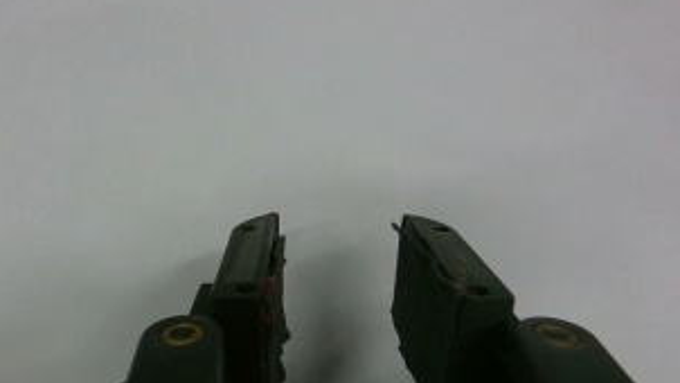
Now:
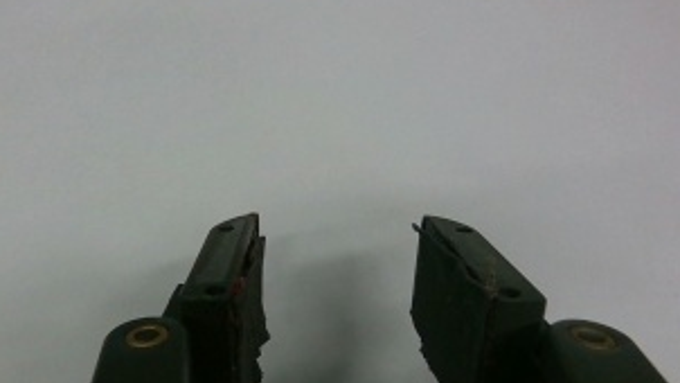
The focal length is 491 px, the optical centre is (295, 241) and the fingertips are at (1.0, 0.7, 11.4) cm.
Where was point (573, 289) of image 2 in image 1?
[547, 281]
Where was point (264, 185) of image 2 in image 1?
[256, 179]
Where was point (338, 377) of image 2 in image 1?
[327, 377]
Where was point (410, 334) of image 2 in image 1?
[392, 332]
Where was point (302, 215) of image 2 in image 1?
[293, 209]
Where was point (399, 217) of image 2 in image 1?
[385, 210]
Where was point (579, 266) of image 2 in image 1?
[553, 257]
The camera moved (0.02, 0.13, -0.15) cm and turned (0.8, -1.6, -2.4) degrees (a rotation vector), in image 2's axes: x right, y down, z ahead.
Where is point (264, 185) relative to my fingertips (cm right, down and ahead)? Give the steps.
Match in image 1: (256, 179)
Lens distortion: small
Corrected for the turn = (256, 179) rotated by (-0.8, 1.6, 2.4) degrees = (272, 185)
Disparity in x = 272 - 264 = 8 px, too small to triangulate
Depth ≈ 15.2 cm
Right of the camera = (x - centre x) * depth / focal length = (264 - 295) * 15.2 / 491 = -1.0 cm
Down from the camera = (y - centre y) * depth / focal length = (185 - 241) * 15.2 / 491 = -1.7 cm
Offset = (right, down, depth) - fingertips = (-1.0, -1.7, 15.2) - (1.0, 0.7, 11.4) = (-2.0, -2.4, 3.8) cm
If I closed now, would that point be between the fingertips? no
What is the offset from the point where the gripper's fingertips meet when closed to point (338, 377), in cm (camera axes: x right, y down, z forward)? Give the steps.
Match in image 1: (327, 377)
Lens distortion: small
Corrected for the turn = (327, 377) rotated by (-0.8, 1.6, 2.4) degrees = (335, 386)
Disparity in y = 386 - 377 = 9 px, too small to triangulate
Depth ≈ 12.4 cm
Right of the camera = (x - centre x) * depth / focal length = (338 - 295) * 12.4 / 491 = 1.1 cm
Down from the camera = (y - centre y) * depth / focal length = (377 - 241) * 12.4 / 491 = 3.4 cm
Offset = (right, down, depth) - fingertips = (1.1, 3.4, 12.4) - (1.0, 0.7, 11.4) = (0.1, 2.7, 1.0) cm
If I closed now, would that point be between the fingertips? no
